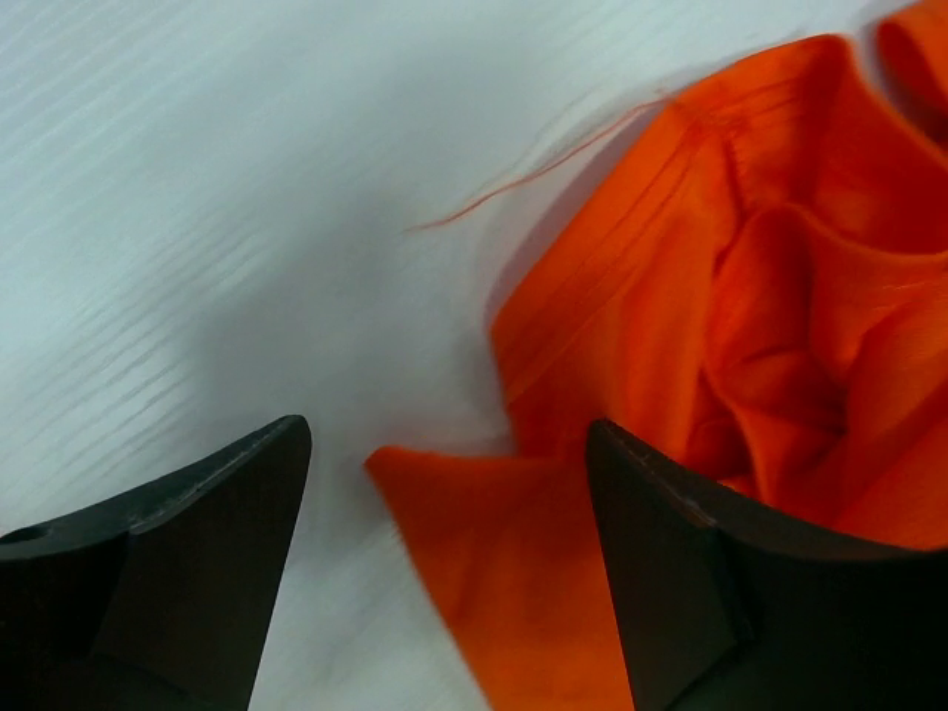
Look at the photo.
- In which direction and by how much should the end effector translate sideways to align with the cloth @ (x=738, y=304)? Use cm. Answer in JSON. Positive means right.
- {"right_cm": 8.2}
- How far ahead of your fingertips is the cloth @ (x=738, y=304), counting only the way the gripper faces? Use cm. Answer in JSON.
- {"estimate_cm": 3.5}
